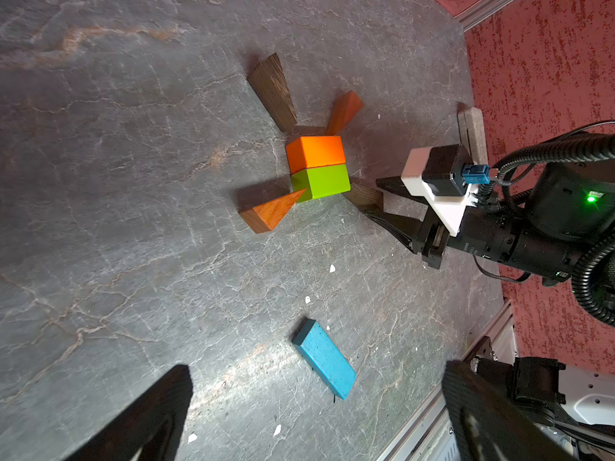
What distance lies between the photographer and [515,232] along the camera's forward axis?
9.75 inches

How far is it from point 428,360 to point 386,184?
0.954 ft

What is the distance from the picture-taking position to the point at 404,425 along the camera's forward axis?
0.370 meters

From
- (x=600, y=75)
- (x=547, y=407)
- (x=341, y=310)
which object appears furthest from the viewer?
(x=600, y=75)

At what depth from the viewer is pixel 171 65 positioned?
0.220 meters

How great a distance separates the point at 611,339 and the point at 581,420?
14.81 inches

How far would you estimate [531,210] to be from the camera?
0.738ft

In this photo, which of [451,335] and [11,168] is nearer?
[11,168]

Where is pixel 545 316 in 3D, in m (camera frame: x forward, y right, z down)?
(0.662, 0.632, 0.213)

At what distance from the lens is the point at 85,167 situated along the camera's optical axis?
0.180m

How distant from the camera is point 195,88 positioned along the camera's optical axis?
0.230 metres

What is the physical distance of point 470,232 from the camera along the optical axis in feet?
0.862

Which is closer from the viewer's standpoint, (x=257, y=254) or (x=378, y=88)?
(x=257, y=254)

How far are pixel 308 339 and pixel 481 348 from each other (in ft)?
1.603

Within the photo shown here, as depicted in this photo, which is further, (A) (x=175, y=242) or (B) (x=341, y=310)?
(B) (x=341, y=310)

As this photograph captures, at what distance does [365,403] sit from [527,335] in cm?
66.0

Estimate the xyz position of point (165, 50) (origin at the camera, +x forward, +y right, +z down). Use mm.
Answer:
(218, -117, -140)

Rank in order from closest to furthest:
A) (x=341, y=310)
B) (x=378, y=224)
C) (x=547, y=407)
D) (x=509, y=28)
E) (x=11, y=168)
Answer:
(x=11, y=168) → (x=341, y=310) → (x=378, y=224) → (x=547, y=407) → (x=509, y=28)

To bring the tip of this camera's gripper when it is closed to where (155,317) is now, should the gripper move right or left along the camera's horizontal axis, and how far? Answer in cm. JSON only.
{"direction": "left", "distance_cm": 11.7}

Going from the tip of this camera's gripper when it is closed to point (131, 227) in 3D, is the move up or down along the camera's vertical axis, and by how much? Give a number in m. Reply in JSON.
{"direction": "up", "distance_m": 0.052}

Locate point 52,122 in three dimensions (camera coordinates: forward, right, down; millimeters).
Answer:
(172, -164, -65)

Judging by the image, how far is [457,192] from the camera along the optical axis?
207 mm

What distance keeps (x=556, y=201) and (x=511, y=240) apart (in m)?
0.057

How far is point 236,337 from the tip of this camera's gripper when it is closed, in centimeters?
15.7

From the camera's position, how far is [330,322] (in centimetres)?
30.1

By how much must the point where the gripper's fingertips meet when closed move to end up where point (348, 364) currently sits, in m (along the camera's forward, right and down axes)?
(0.197, 0.043, 0.092)

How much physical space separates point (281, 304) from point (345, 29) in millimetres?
364
